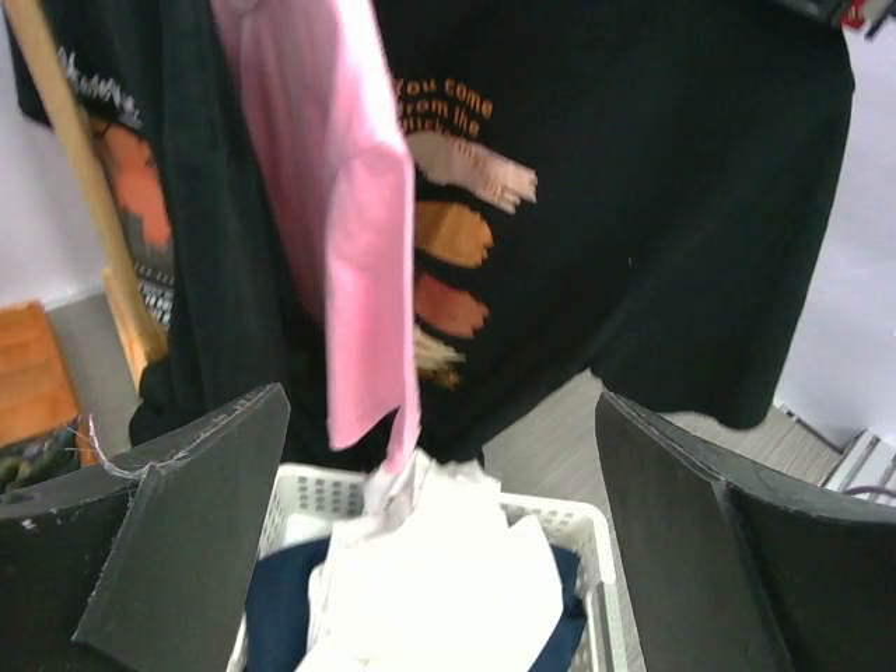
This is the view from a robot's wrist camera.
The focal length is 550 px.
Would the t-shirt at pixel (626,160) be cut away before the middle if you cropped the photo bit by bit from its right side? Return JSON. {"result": "yes"}
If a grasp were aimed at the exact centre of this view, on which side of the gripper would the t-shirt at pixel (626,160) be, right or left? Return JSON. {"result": "right"}
